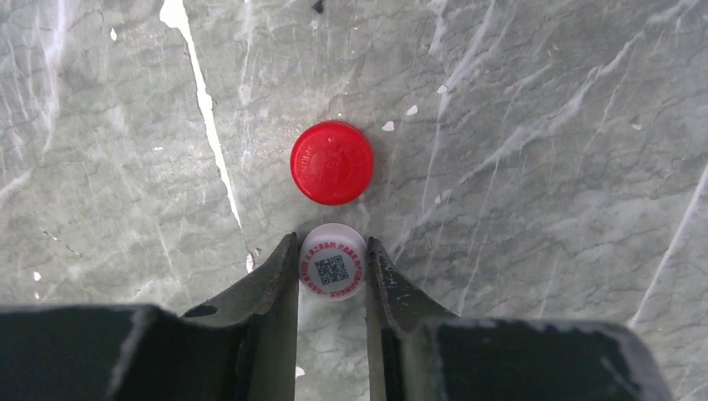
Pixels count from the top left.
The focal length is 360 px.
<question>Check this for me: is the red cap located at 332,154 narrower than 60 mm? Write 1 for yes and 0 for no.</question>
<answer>1</answer>
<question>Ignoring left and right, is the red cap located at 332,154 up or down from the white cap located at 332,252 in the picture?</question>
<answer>up</answer>
